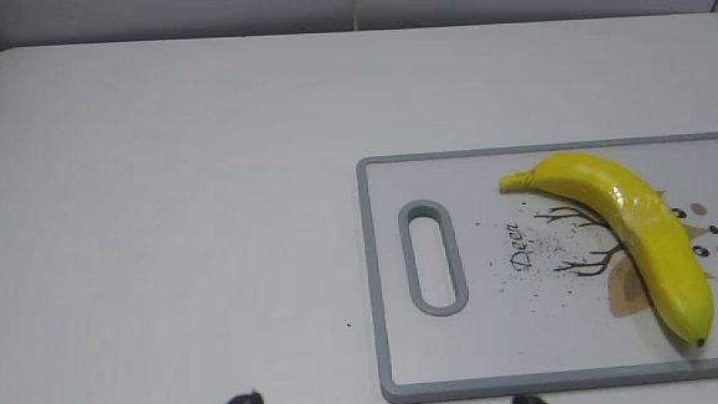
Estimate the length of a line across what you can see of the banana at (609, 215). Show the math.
Physical span ~ 16.0 cm
Endpoints: (543, 161), (712, 300)
Apparent span = sqrt((712 - 543)**2 + (300 - 161)**2) = 219 px
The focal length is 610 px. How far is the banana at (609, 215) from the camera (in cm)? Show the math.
Depth = focal length * physical span / apparent span = 610 * 16.0 / 219 = 44.6 cm
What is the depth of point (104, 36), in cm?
65.0
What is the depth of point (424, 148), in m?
0.531
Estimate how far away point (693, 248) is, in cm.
44.6
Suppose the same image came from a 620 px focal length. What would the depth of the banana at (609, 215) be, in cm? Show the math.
Depth = focal length * physical span / apparent span = 620 * 16.0 / 219 = 45.3 cm
